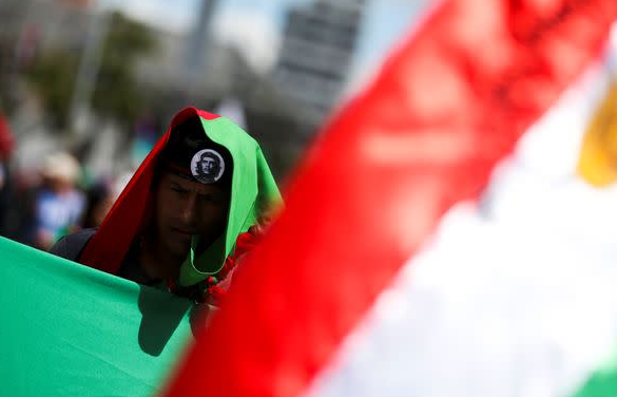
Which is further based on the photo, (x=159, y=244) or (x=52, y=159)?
(x=52, y=159)

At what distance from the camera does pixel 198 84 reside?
226 feet

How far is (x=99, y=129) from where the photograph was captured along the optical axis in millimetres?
62090

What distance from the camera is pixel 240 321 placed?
906 millimetres

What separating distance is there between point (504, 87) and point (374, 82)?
0.35 ft

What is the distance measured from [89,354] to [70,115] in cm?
5024

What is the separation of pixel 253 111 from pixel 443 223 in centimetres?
7110

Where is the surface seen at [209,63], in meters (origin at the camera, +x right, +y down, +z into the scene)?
(-6.13, -8.31, 73.42)

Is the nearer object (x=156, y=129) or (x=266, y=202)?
(x=266, y=202)

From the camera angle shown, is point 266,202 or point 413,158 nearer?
point 413,158

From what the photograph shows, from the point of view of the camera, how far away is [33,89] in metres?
58.2

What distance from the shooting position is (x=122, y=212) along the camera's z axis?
3017 mm

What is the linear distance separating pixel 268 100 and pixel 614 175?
72.8 meters

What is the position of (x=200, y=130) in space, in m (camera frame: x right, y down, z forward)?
(-0.27, -0.17, 3.00)

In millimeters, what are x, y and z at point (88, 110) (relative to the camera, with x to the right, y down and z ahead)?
(-11179, -4472, 60521)

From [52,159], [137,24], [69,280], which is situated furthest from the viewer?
[137,24]

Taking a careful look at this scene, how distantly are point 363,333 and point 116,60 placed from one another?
60870mm

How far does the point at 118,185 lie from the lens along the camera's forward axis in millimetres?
9406

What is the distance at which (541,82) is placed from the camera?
3.11ft

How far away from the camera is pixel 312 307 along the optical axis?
2.96 ft

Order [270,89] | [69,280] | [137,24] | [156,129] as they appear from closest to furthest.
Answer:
1. [69,280]
2. [156,129]
3. [137,24]
4. [270,89]

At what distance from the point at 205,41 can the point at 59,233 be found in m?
31.3

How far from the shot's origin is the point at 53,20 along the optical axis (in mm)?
69415
